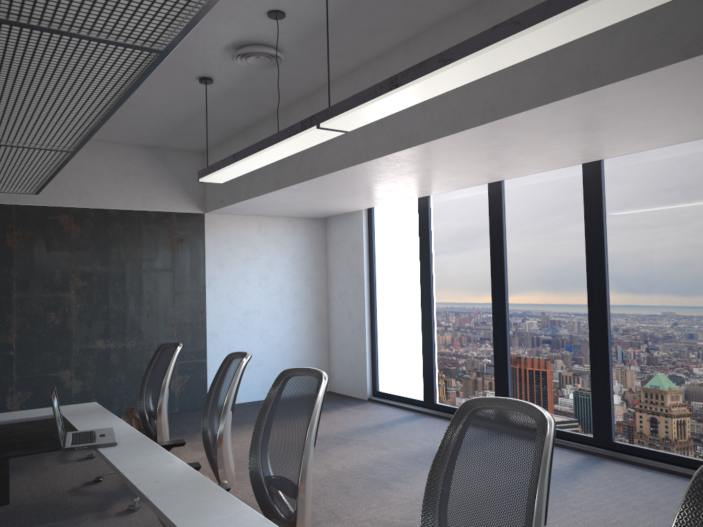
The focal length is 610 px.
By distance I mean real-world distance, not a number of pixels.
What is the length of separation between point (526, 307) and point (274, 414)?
396cm

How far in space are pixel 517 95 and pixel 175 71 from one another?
288 cm

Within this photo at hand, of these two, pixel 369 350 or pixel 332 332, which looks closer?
pixel 369 350

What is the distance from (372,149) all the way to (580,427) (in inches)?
124

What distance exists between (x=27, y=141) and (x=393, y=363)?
18.2ft

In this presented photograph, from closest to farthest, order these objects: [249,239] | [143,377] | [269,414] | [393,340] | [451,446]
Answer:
[451,446] < [269,414] < [143,377] < [393,340] < [249,239]

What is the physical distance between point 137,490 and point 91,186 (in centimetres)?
567

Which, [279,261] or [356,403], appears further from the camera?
[279,261]

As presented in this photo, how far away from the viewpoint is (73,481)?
2.53 meters

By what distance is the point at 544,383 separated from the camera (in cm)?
588

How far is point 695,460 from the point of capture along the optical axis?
15.4ft

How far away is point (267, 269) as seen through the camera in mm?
8497

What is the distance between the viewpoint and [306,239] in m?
8.87

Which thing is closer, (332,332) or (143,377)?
(143,377)

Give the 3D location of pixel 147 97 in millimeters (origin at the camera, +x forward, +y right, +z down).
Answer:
(5728, -1915, -1560)

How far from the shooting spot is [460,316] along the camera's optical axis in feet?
22.4

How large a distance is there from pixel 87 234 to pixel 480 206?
4.57 m

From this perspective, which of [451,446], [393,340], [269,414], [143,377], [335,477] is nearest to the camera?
[451,446]

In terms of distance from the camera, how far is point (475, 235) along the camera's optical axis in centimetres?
664

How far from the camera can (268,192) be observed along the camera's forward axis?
6466 millimetres

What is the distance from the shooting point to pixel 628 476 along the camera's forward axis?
15.5ft

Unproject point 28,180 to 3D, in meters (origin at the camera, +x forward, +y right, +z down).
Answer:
(4.19, -2.22, -0.57)

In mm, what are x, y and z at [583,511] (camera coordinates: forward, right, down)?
(4028, 1537, 1642)
